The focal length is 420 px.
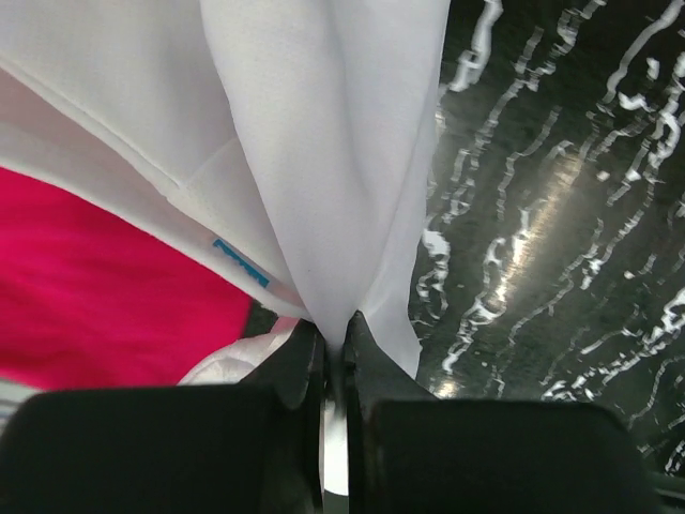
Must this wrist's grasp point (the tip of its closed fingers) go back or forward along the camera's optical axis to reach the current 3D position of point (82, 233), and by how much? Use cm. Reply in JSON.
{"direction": "forward", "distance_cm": 8.5}

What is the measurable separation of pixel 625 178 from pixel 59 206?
0.36 meters

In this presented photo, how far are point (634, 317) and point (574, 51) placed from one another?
221 millimetres

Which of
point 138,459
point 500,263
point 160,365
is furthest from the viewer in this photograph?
point 500,263

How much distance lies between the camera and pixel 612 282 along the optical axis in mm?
325

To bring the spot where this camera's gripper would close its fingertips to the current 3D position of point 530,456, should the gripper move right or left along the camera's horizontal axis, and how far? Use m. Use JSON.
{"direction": "right", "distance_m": 0.016}

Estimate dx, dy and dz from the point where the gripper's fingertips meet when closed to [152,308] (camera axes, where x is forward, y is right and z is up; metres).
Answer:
(0.120, -0.122, -0.012)

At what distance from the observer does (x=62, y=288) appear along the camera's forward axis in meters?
0.26

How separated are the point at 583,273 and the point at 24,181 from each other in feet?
1.22

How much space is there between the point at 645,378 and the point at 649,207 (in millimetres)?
173

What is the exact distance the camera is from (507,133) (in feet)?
0.89

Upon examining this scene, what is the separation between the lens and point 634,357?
0.36 metres

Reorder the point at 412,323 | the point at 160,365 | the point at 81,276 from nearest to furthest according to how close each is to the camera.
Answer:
the point at 81,276 < the point at 160,365 < the point at 412,323

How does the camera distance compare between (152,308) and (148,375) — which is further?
(148,375)

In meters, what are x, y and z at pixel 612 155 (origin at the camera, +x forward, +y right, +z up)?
(0.278, 0.181, 0.071)

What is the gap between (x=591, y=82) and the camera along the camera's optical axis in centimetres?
25.7

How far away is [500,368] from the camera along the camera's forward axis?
364 millimetres

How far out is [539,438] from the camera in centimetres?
3.1

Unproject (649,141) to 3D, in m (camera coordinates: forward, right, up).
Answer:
(0.275, 0.203, 0.079)

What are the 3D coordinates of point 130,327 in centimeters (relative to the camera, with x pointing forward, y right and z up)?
(27.5, -14.2, -4.4)

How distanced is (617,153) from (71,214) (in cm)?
34.0

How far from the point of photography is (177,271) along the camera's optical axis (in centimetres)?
25.5

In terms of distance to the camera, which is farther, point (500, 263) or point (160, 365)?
point (500, 263)

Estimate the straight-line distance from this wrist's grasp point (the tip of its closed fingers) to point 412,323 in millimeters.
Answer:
201

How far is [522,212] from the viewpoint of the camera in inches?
11.65

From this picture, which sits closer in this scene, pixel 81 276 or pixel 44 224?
pixel 44 224

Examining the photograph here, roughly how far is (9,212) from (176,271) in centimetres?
9.1
